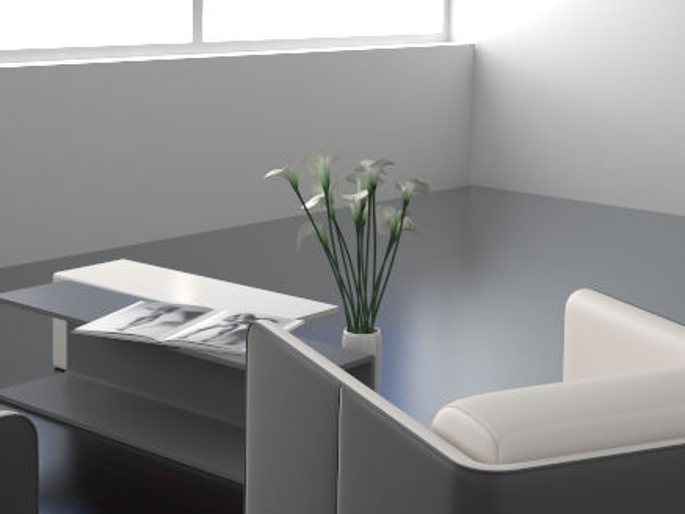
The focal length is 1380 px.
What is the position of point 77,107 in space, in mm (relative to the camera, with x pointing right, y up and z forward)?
(-1193, 676, 6214)

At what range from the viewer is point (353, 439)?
2218mm

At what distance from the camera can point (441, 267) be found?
6.19 m

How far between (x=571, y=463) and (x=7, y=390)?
275 cm

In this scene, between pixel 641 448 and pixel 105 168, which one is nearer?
pixel 641 448

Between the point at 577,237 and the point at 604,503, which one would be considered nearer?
the point at 604,503

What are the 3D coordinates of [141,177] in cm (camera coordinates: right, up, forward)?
(-95, 38, 656)

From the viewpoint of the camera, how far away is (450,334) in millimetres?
5082

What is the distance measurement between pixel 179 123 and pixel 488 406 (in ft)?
15.9

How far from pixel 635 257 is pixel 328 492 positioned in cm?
435

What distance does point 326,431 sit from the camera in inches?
91.4

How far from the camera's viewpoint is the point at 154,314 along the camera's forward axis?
13.1 feet

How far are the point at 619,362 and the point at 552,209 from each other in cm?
498

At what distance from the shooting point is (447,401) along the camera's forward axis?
4.32 meters

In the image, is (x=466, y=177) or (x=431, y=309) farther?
(x=466, y=177)

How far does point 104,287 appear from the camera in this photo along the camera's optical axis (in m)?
4.40

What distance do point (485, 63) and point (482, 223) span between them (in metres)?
1.44

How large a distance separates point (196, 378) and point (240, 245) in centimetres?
251

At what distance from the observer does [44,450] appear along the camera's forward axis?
3871mm

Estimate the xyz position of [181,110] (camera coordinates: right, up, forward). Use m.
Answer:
(-0.78, 0.71, 6.67)

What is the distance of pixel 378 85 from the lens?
7.71 meters

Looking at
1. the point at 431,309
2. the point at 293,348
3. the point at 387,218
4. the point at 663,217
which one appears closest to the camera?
the point at 293,348

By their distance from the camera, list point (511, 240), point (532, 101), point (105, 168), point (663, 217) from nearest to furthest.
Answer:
point (105, 168), point (511, 240), point (663, 217), point (532, 101)
